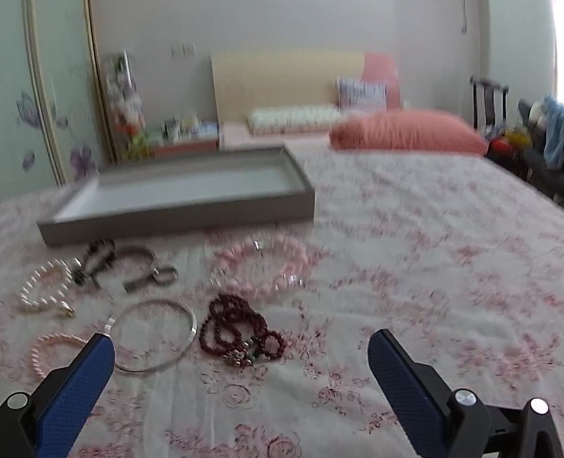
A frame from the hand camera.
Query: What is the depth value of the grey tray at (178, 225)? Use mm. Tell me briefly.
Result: It's 308 mm away.
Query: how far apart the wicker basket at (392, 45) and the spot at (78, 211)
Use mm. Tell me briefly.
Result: I can't tell, because I don't see any wicker basket.
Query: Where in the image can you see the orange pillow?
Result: (406, 133)
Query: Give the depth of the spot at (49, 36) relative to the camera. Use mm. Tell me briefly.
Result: Looks like 1114 mm.
